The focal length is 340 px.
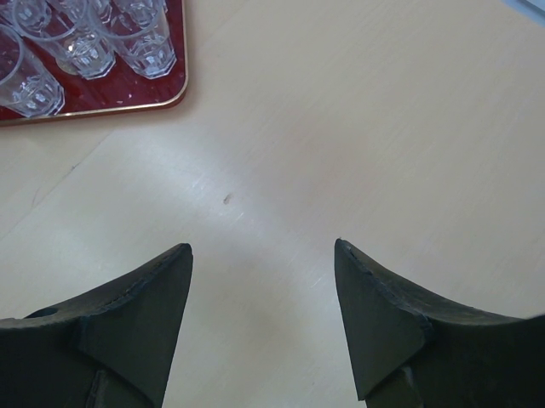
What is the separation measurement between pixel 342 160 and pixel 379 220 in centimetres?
6.8

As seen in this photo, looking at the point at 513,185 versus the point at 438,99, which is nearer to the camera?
the point at 513,185

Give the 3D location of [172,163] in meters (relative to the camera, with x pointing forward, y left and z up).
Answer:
(0.331, 0.100, 0.042)

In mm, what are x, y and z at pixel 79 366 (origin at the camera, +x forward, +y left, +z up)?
(64, 37, -31)

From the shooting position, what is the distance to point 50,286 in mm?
307

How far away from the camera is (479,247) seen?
30.9cm

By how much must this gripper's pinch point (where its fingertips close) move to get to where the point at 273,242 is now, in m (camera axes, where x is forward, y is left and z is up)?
(0.164, -0.005, -0.014)

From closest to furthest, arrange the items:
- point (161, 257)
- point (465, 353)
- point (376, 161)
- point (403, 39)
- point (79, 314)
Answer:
1. point (465, 353)
2. point (79, 314)
3. point (161, 257)
4. point (376, 161)
5. point (403, 39)

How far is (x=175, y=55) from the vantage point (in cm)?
34.3

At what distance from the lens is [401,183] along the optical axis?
0.32 meters

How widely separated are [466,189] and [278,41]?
0.806ft

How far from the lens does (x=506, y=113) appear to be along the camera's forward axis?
0.34 m

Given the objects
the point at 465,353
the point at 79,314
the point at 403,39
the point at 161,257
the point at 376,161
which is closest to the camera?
the point at 465,353

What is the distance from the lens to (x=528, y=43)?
1.174 feet

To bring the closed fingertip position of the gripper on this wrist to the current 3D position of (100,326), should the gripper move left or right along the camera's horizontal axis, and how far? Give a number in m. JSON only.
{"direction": "left", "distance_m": 0.032}

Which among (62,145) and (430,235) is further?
(62,145)

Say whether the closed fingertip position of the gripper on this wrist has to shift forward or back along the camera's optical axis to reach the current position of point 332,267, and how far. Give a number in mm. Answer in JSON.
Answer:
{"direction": "forward", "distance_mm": 158}

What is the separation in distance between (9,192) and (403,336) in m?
0.39

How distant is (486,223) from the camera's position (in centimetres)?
31.4

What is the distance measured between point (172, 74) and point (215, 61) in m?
0.05

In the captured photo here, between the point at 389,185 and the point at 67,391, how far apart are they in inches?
12.02

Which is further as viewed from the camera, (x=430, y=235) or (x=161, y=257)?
(x=430, y=235)

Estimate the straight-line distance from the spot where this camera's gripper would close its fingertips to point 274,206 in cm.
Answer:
17.2

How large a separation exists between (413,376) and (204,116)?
1.045 ft

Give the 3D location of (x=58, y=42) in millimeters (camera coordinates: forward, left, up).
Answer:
(333, 216, 165)

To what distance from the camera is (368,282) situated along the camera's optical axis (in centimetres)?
9.6

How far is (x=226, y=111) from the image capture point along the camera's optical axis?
0.34 meters
